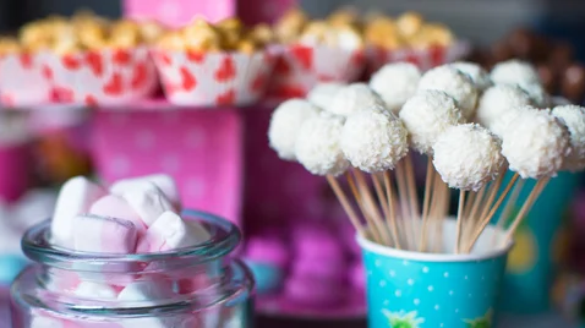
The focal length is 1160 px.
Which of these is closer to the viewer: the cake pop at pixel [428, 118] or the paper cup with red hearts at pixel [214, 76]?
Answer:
The cake pop
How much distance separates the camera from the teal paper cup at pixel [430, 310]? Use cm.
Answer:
56.3 centimetres
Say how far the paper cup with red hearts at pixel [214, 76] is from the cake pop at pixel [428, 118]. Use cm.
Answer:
15.3 centimetres
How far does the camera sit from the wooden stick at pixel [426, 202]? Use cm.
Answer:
54.8 centimetres
